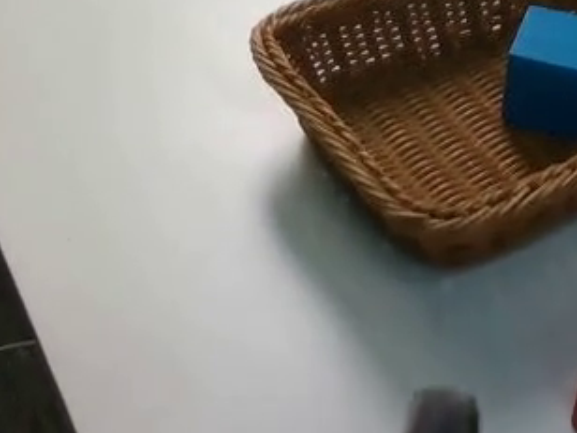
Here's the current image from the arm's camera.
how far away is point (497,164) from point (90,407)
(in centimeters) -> Around 25.3cm.
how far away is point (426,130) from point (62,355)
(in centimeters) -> Around 23.5cm.
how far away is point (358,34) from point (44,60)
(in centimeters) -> Around 19.7cm.
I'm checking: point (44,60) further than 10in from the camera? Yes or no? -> Yes.
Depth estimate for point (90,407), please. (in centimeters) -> About 54.3cm.
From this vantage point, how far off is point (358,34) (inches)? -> The camera is 26.3in from point (358,34).
